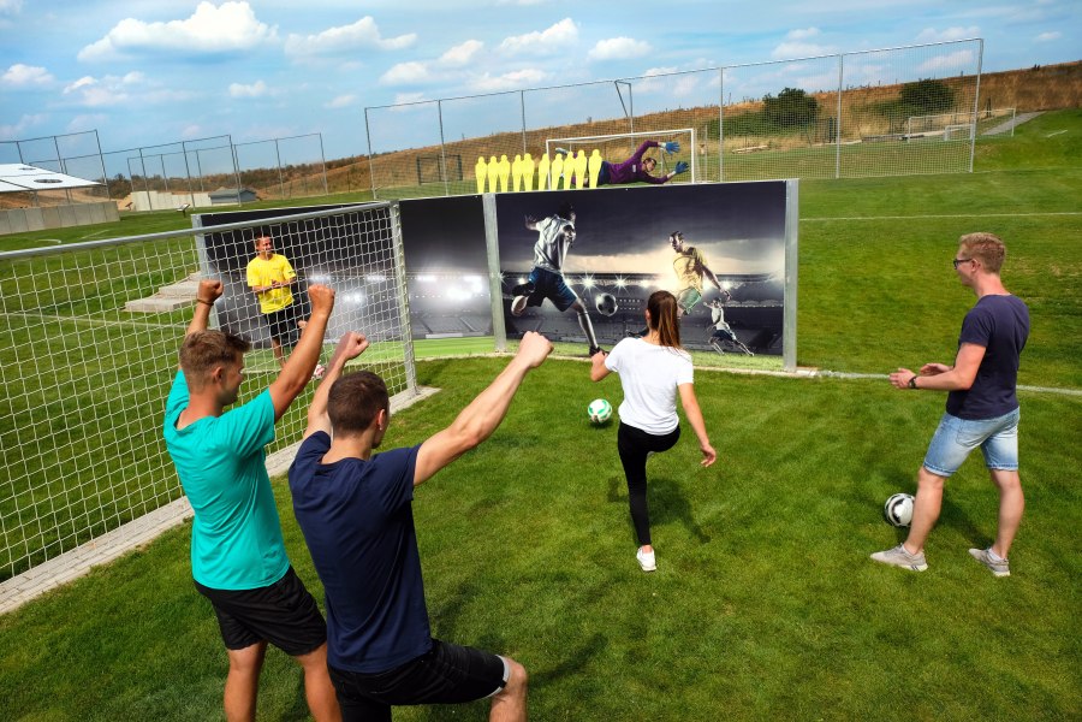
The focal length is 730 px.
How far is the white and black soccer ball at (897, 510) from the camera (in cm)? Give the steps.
Endpoints: (899, 492), (899, 527)
Actual size ≈ 30.2 cm
Size in the image = 527 − 492 = 35 px
Distance = focal length × actual size ÷ size in the image = 730 × 30.2 ÷ 35 = 629.9 cm
